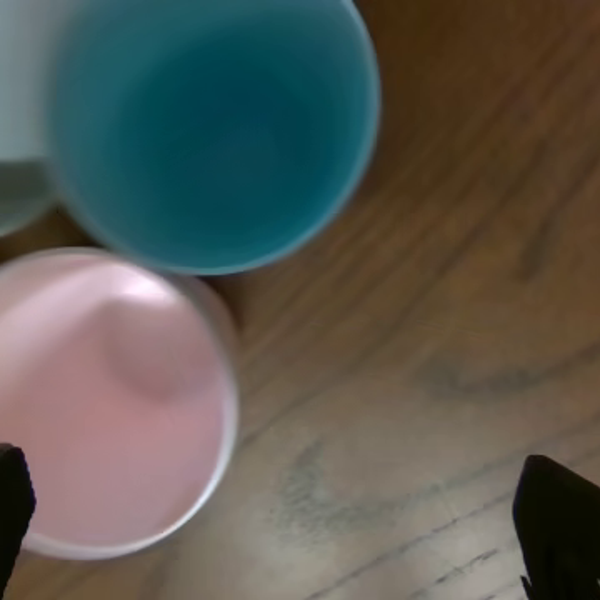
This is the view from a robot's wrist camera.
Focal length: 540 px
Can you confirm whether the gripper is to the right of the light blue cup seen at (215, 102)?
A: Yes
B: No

A

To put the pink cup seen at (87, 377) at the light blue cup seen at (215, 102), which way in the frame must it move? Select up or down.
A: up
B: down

A

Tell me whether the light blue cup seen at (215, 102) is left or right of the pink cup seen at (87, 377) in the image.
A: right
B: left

A

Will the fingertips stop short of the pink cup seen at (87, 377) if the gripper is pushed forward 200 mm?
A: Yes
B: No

B

